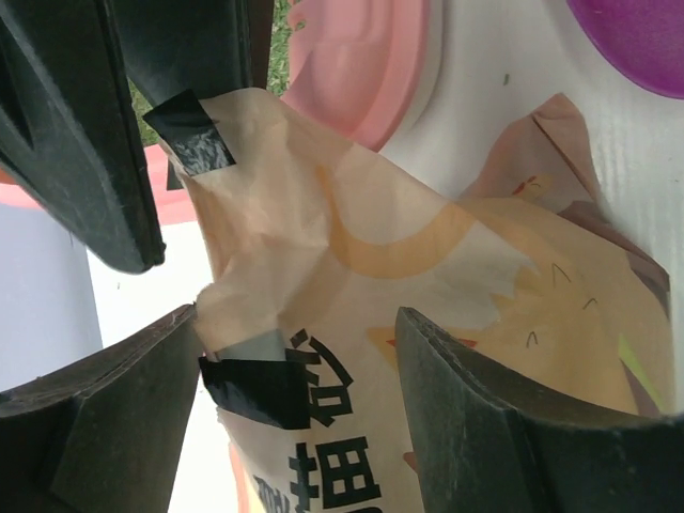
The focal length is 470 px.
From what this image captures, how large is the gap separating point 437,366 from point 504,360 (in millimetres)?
56

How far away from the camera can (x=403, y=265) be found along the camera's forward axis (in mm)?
157

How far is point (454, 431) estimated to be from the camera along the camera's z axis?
8.7 centimetres

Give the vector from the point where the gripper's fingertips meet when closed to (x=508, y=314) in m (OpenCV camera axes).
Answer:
(0.066, 0.000, 0.002)

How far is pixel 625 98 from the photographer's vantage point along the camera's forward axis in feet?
0.712

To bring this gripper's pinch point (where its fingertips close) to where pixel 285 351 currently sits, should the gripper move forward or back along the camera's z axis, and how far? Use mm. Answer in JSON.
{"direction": "back", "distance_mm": 28}

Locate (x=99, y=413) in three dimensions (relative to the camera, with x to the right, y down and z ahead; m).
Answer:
(-0.042, 0.027, 0.077)

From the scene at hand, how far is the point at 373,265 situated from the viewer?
0.506 ft

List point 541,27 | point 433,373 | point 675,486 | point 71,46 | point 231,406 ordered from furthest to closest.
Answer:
point 541,27 → point 231,406 → point 433,373 → point 71,46 → point 675,486

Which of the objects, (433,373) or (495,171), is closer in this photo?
(433,373)

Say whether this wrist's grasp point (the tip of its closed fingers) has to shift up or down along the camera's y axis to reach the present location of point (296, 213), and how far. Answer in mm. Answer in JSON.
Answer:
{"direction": "up", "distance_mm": 31}

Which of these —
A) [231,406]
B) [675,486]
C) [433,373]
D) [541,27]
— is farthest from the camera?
[541,27]

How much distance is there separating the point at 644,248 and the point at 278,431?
192mm

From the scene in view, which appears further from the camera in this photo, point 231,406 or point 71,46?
point 231,406

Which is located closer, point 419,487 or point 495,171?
point 419,487

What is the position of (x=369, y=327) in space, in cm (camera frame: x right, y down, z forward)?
(0.8, 2.2, 14.3)

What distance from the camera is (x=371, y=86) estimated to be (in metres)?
0.193

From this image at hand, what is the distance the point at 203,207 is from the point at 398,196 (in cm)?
6.7

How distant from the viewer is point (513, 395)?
78mm

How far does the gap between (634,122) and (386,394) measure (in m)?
0.176

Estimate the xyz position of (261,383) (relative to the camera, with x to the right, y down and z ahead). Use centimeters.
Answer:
(-2.1, 3.3, 11.9)

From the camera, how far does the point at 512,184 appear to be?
22.7cm

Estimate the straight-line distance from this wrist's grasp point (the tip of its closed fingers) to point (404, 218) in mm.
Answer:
49

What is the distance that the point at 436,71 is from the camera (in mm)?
254

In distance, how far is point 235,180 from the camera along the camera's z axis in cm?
14.1

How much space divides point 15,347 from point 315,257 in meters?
0.569

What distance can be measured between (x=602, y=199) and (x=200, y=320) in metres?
0.197
